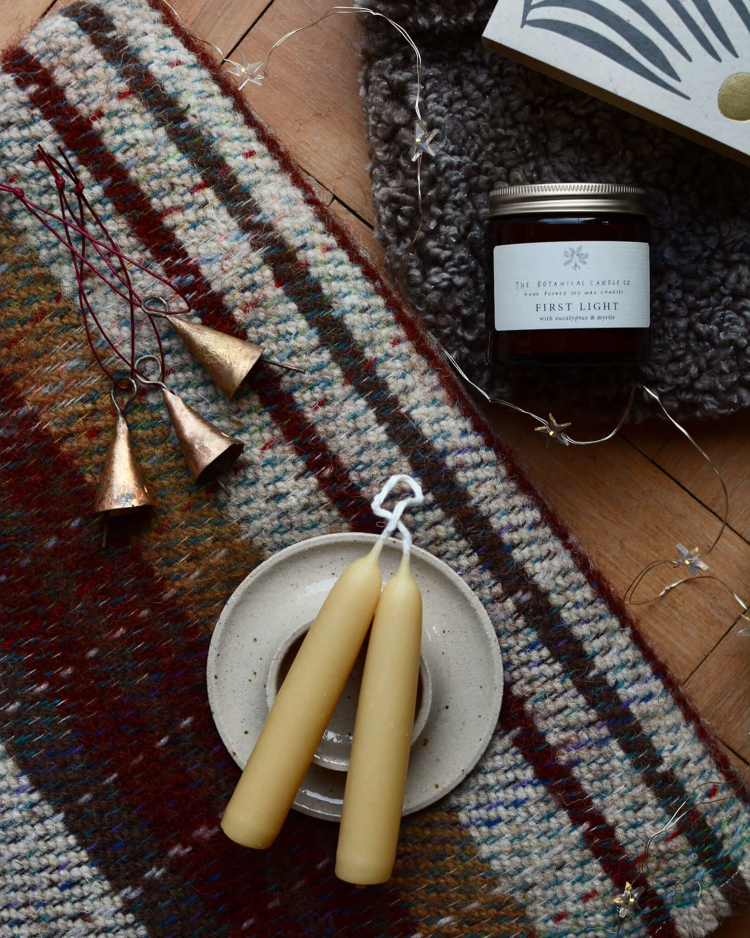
Find the distance between the speckled ceramic dish and the camera. A rough figure will do.
Answer:
53 cm
Tell me how far into the scene the silver screw lid on jar at <566, 199> sits, measured from the camera. A rough figure will do.
Answer:
52 cm
how far apart the silver screw lid on jar at <566, 199> and the amber glass candle jar at <566, 275>
A rough figure will do.
Answer:
3 cm
depth of the amber glass candle jar at <566, 275>
A rough figure will do.
Answer:
52 cm
